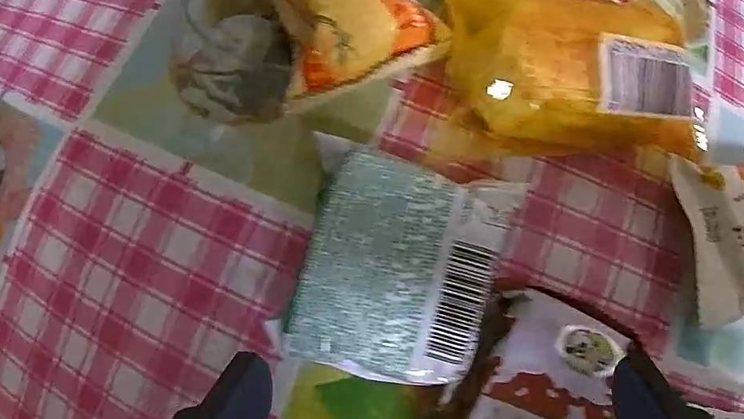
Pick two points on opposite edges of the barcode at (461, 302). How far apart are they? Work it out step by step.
Physical size ≈ 3.3 cm
Opposite edges: (447, 362), (475, 245)
Size in pixels = √((475 - 447)² + (362 - 245)²) = 120 px
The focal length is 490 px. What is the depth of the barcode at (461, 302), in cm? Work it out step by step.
Depth = focal length · physical size / size in pixels = 490 · 3.3 / 120 = 13.5 cm
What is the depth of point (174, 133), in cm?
15.8
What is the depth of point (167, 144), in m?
0.157
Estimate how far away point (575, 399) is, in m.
0.125
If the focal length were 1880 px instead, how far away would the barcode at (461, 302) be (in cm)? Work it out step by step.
Depth = focal length · physical size / size in pixels = 1880 · 3.3 / 120 = 51.7 cm
